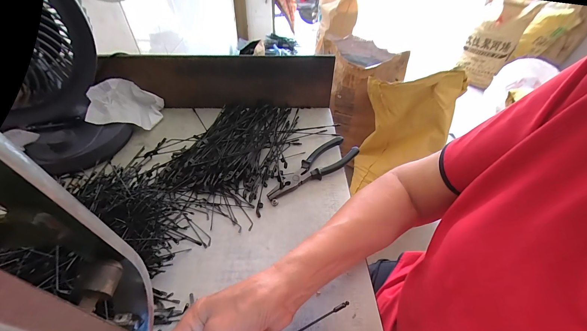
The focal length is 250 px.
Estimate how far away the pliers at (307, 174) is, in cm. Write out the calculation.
Edge pixels: (266, 197), (357, 146)
Physical size across the line of sight: about 17.4 cm
Size in pixels = sqrt((357 - 266)^2 + (197 - 146)^2) = 104 px
Distance from the camera = focal length * physical size / size in pixels = 250 * 17.4 / 104 = 41.8 cm
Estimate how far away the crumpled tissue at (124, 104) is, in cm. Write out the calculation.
Edge pixels: (86, 95), (164, 103)
Physical size across the line of sight: about 15.3 cm
Size in pixels = sqrt((164 - 86)^2 + (103 - 95)^2) = 78 px
Distance from the camera = focal length * physical size / size in pixels = 250 * 15.3 / 78 = 49.0 cm
